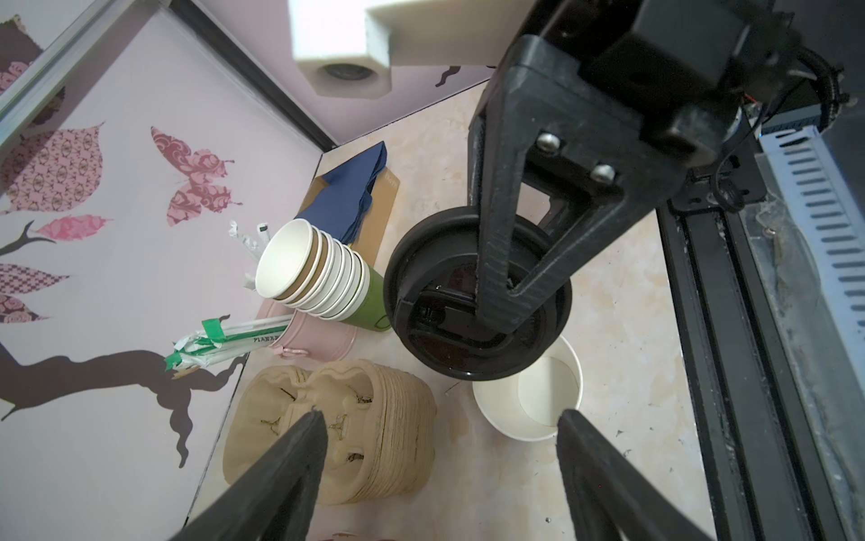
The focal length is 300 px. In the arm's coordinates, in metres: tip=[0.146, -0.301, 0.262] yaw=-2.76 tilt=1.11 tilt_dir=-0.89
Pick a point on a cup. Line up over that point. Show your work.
Cup: at (524, 401)
Going straight down, the gripper lands at: (579, 449)
Gap right in the image ≈ -0.044 m
Gap up in the image ≈ 0.043 m
Image right, in the arm's axes = (cos(yaw), sin(yaw)) = (cos(-2.76), sin(-2.76)) = (-0.928, -0.372)
Image up, in the arm's axes = (-sin(yaw), cos(yaw)) = (0.372, -0.928)
Move = gap right × image right + gap up × image up = -0.044 × (-0.928, -0.372) + 0.043 × (0.372, -0.928) = (0.057, -0.024) m
Goal = tip + move = (0.146, -0.301) + (0.057, -0.024) = (0.203, -0.325) m
Distance to move = √(0.057² + (-0.024)²) = 0.062 m
Lined up before the move (within 0.02 m)? 0.062 ≥ 0.02, so no
